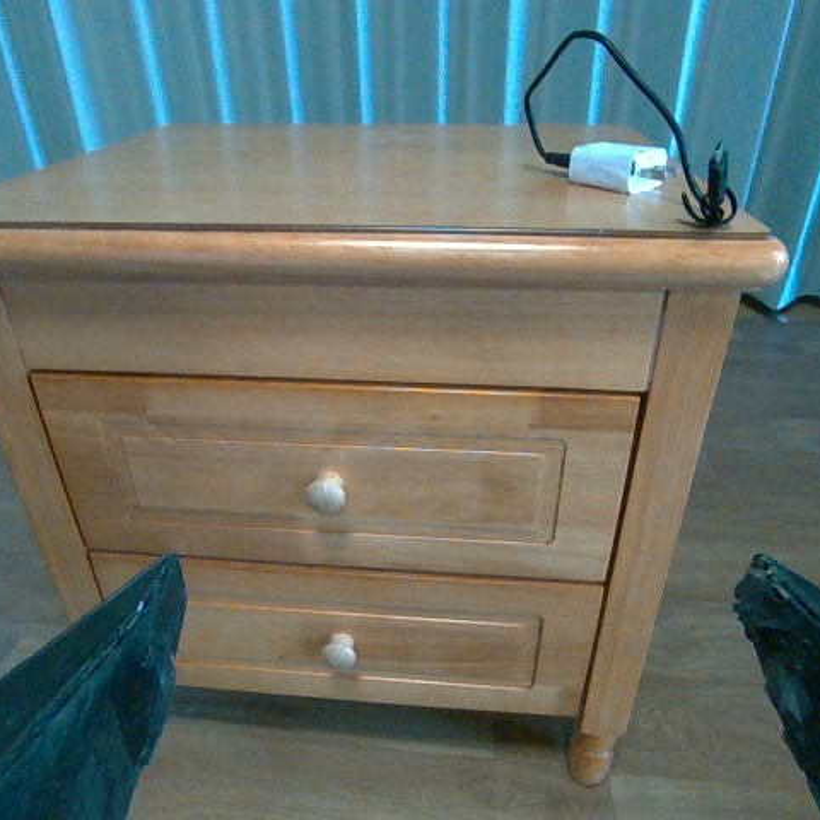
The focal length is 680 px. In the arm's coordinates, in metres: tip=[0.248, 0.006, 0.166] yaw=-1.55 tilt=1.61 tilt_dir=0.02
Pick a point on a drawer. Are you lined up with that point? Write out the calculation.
Drawer: at (335, 480)
Going straight down, the gripper lands: below the picture
Gap right in the picture ≈ -0.052 m
Gap up in the picture ≈ 0.281 m
Picture right, in the arm's axes = (cos(yaw), sin(yaw)) = (cos(-1.55), sin(-1.55)) = (0.021, -1.000)
Picture up, in the arm's axes = (-sin(yaw), cos(yaw)) = (1.000, 0.021)
Move = gap right · picture right + gap up · picture up = -0.052 · (0.021, -1.000) + 0.281 · (1.000, 0.021) = (0.280, 0.058) m
New position = tip + move = (0.248, 0.006) + (0.280, 0.058) = (0.528, 0.064) m
Distance to move = √(0.280² + 0.058²) = 0.286 m
Lined up (within 0.02 m)? 0.286 ≥ 0.02, so no
